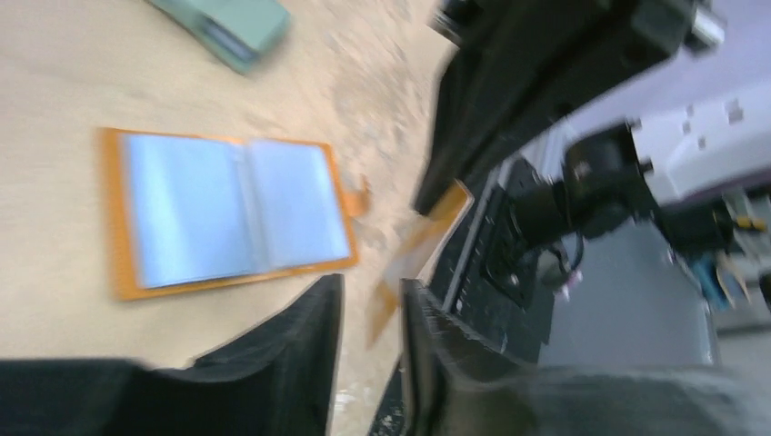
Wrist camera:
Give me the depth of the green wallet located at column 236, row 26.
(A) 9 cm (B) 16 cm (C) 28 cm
C

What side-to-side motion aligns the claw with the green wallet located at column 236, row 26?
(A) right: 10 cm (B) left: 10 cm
B

